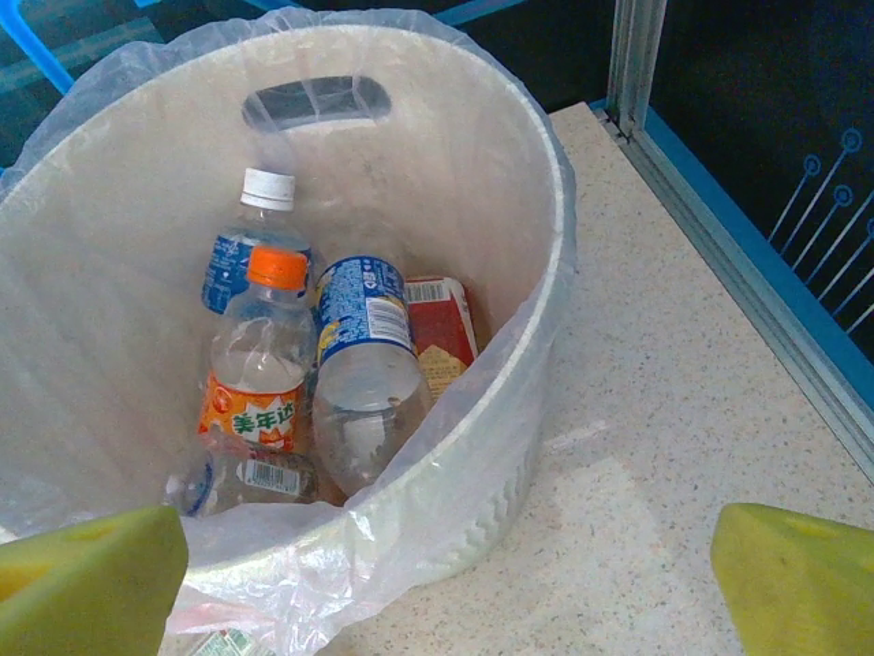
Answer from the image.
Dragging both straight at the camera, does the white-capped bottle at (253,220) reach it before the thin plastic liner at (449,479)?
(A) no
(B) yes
A
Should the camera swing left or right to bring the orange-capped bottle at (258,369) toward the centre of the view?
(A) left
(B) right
A
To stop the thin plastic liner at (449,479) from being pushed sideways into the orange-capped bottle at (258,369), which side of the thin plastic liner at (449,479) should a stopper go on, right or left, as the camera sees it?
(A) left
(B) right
A
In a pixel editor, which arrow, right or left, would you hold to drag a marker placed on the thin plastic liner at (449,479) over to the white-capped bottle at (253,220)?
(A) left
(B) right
A
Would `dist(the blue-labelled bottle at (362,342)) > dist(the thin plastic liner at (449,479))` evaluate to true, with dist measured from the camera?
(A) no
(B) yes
B
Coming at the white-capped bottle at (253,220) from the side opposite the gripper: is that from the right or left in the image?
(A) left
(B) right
A
